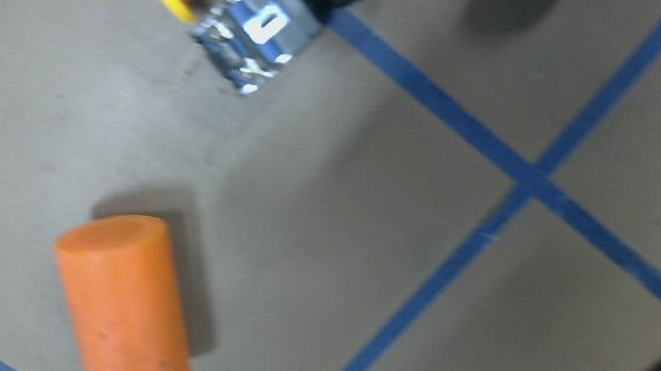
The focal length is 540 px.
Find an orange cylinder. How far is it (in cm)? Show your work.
Position in the image: (117, 266)
Edges: (74, 328), (180, 305)
Size in the image = √((180 - 74)² + (328 - 305)²) = 108 px
Physical size ≈ 4.5 cm
Depth = focal length × physical size / size in the image = 540 × 4.5 / 108 = 22.5 cm
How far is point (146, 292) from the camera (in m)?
0.225
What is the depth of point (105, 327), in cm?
22.5
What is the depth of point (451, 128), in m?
0.237
